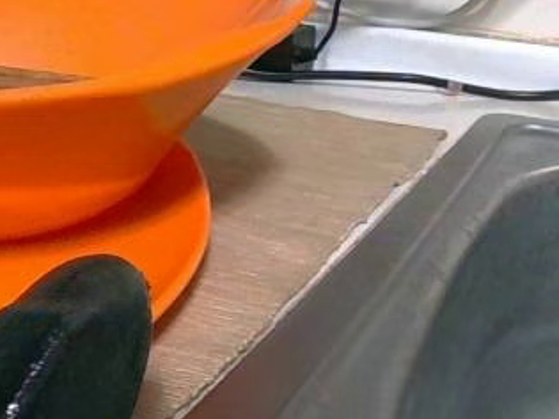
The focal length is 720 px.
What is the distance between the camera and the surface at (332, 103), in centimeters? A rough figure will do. 44 cm.
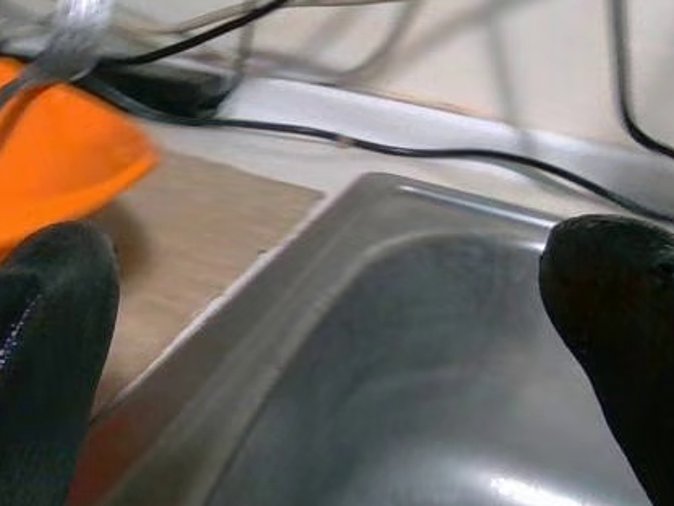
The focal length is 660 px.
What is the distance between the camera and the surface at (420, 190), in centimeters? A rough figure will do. 41 cm.
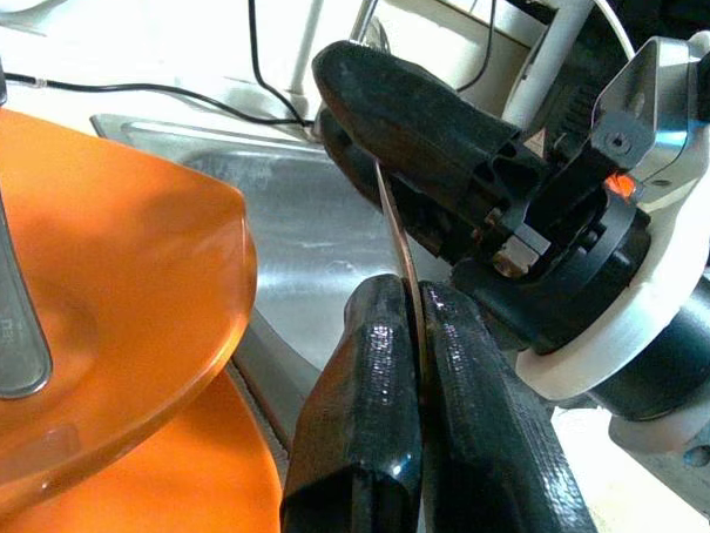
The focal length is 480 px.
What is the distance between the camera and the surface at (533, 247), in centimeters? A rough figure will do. 12 cm.
